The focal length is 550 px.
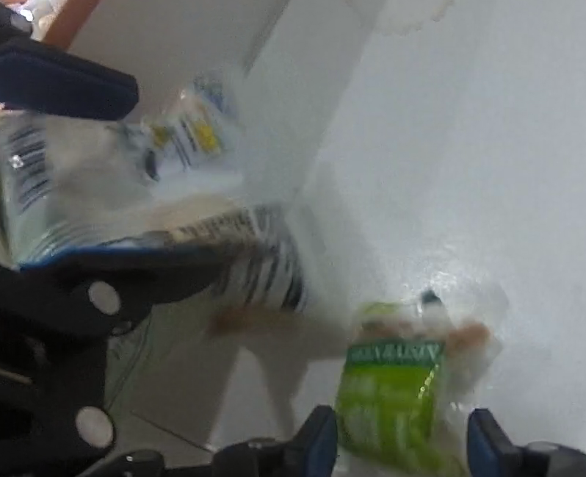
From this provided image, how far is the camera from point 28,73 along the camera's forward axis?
5.05 inches

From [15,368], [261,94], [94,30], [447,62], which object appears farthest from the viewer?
[261,94]

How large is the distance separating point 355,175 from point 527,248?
0.080 m

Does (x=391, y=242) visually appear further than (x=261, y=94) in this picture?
No

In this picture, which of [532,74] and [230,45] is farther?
[230,45]

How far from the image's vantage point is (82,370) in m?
0.091

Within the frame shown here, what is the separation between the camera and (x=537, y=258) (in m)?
0.206

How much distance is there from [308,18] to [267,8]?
0.072 feet

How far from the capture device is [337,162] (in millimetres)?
244

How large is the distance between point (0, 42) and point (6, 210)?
0.138ft

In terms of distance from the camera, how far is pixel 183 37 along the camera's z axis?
0.715 feet

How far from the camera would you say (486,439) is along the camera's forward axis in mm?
102

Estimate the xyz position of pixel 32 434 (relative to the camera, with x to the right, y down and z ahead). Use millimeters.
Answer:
(-42, 28, 75)

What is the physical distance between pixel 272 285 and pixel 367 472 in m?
0.085

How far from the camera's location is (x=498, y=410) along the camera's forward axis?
19.3 cm

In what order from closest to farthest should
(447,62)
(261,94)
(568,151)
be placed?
(568,151) → (447,62) → (261,94)

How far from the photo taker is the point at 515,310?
0.665 feet

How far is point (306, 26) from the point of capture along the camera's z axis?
0.273m

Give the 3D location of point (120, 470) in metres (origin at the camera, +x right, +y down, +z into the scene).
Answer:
(-0.031, 0.038, 0.085)

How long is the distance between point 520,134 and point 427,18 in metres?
0.079

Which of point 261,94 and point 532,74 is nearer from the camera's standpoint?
point 532,74

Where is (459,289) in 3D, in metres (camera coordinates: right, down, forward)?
(0.066, 0.020, 0.212)
